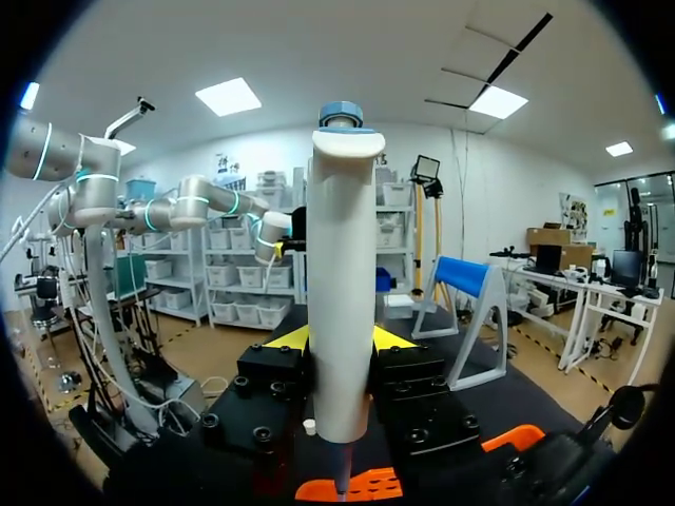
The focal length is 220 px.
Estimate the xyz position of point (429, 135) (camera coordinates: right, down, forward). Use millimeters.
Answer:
(1195, -1525, 2602)

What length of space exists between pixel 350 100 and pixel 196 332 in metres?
3.26

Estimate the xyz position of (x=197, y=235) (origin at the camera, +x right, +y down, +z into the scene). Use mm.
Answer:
(-1971, -157, 2580)

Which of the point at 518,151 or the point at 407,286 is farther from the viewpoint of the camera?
the point at 518,151

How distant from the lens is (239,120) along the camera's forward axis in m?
2.39

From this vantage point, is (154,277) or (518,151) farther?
(518,151)

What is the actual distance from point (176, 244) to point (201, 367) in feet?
5.27

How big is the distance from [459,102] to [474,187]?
1180mm

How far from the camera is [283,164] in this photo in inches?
106.62

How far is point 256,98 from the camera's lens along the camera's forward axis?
1.90 metres

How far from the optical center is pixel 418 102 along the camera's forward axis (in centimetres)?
209.5

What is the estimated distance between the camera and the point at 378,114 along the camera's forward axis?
96.89 inches

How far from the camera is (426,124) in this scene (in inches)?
102.21

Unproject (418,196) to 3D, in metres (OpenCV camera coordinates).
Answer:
(0.739, -0.492, 2.046)

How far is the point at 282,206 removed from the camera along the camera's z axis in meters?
2.37

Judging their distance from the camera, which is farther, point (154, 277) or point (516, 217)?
point (516, 217)

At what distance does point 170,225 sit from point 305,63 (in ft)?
6.07

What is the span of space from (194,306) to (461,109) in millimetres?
4112

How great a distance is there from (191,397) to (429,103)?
336.8 centimetres

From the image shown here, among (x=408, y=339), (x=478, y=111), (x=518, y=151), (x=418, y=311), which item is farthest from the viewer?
(x=518, y=151)

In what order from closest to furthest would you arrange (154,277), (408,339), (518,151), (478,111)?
(408,339) → (478,111) → (154,277) → (518,151)

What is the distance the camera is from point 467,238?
2.63 m

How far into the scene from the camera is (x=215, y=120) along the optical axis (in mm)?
2268
